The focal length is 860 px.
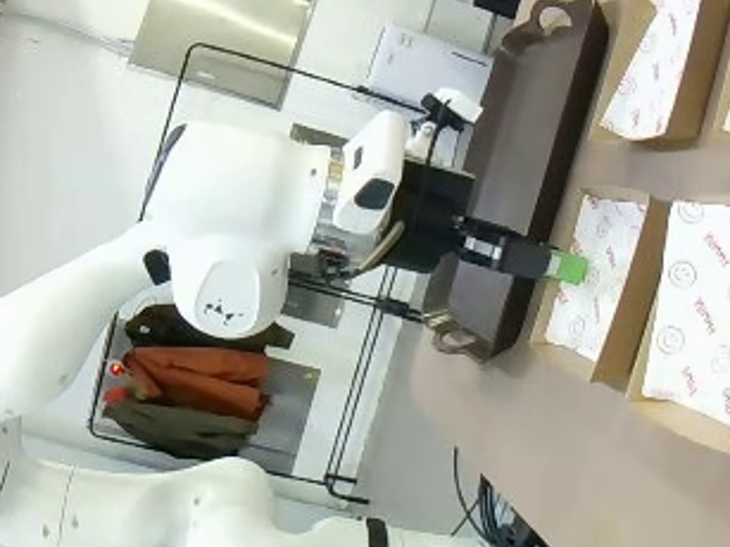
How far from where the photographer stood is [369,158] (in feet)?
2.039

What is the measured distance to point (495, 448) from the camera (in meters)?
0.806

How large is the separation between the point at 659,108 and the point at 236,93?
3725 mm

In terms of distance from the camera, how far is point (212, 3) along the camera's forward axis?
4144 mm

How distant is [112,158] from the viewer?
407.3cm

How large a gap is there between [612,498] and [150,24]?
13.062 feet

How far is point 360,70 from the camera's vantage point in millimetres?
4269

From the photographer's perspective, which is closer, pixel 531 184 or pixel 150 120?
pixel 531 184

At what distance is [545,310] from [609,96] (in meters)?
0.209

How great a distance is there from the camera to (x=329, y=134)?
4263 millimetres

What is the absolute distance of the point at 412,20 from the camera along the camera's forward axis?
4303 millimetres

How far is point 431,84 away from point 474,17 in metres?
0.452

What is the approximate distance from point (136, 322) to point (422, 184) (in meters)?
3.431

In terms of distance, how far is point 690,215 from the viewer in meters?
0.531

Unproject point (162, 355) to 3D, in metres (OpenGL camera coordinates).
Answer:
(-0.939, -0.368, -3.911)

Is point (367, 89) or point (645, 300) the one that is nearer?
point (645, 300)

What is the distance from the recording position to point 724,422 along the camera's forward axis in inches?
18.06

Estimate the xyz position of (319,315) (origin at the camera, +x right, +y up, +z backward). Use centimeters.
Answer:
(-22.7, -20.6, -430.3)

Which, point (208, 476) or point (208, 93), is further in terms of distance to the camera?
point (208, 93)

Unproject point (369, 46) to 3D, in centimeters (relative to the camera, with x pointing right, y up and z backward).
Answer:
(1.8, 115.4, -427.6)

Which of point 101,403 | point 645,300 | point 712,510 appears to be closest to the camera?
point 712,510

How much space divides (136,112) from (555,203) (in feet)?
11.800

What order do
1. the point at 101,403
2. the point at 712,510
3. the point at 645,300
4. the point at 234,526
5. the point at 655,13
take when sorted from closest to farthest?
the point at 712,510
the point at 645,300
the point at 655,13
the point at 234,526
the point at 101,403
